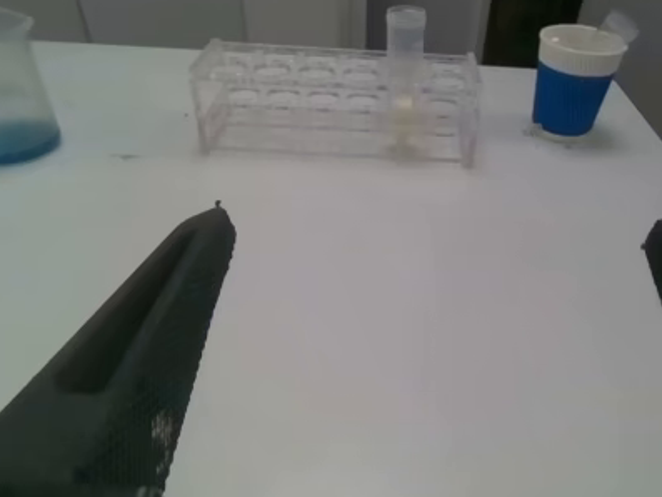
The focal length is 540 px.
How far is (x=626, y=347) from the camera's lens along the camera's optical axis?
30.8 cm

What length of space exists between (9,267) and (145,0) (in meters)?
1.17

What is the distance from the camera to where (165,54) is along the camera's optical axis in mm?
671

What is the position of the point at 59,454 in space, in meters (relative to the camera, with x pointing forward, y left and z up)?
(0.069, 0.033, -0.025)

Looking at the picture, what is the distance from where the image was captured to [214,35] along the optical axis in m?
1.39

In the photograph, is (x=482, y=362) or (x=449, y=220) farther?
(x=449, y=220)

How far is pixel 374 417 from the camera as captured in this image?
28.2 cm

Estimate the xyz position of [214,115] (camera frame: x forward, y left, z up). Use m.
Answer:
(0.482, 0.099, 0.114)

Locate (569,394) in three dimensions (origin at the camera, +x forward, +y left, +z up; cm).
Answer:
(28.6, -13.2, -8.1)

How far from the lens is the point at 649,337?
312 mm

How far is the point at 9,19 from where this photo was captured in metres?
0.47

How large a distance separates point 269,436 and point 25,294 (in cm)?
19.2

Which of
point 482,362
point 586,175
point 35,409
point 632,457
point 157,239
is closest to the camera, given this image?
point 35,409

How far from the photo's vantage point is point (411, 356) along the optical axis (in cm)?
31.1

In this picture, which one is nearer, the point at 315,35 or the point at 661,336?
the point at 661,336

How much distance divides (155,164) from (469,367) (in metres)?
0.32

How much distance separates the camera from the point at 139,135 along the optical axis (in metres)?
0.52

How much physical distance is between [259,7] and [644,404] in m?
1.26

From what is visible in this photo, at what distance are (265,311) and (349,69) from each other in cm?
25.3

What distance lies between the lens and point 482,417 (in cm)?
27.8

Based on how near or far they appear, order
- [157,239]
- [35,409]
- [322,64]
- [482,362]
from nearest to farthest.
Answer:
[35,409]
[482,362]
[157,239]
[322,64]

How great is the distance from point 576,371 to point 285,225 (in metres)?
0.22

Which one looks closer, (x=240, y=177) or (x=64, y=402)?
(x=64, y=402)
